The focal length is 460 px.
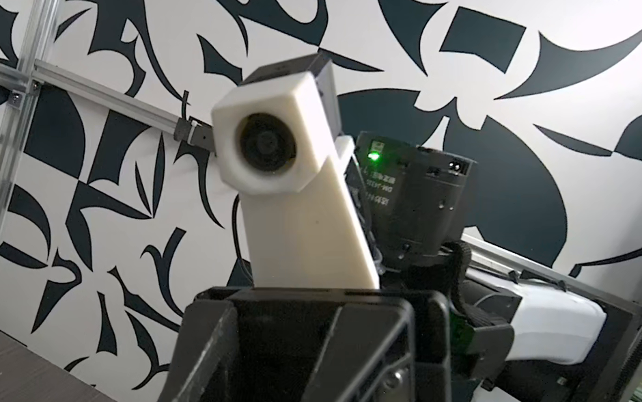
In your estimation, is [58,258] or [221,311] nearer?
[221,311]

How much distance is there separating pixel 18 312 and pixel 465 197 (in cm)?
85.4

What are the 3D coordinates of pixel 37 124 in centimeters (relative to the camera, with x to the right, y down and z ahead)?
(-52.6, -13.9, 77.5)

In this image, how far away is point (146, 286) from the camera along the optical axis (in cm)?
76.3

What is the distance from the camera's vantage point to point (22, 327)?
30.38 inches

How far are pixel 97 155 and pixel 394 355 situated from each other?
2.499 ft

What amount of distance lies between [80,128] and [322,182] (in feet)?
2.477

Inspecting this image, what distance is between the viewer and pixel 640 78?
746 mm

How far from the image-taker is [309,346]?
166mm

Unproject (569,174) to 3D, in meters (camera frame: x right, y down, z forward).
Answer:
(0.328, -0.027, 0.747)

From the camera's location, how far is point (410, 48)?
0.755m

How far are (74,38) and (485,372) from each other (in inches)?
31.76

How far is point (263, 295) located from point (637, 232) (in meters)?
0.711

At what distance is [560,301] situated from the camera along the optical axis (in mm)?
424

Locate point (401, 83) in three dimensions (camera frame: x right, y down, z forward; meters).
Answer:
(0.107, -0.159, 0.754)

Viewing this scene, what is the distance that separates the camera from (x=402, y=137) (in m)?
0.754

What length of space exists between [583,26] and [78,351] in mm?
923

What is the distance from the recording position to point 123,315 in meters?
0.764

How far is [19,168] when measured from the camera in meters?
0.776

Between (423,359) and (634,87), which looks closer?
(423,359)

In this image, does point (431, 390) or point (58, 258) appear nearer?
point (431, 390)
